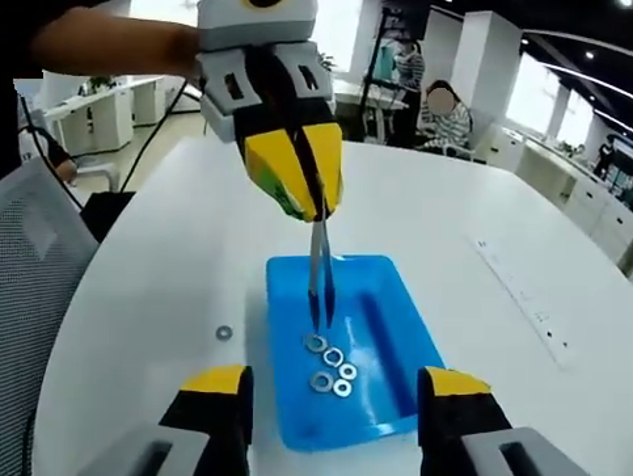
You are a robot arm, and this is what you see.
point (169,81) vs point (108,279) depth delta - 3124 mm.
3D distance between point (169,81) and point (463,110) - 4059 mm.
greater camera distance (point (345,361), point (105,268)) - Point (105,268).
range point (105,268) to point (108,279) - 25 mm.
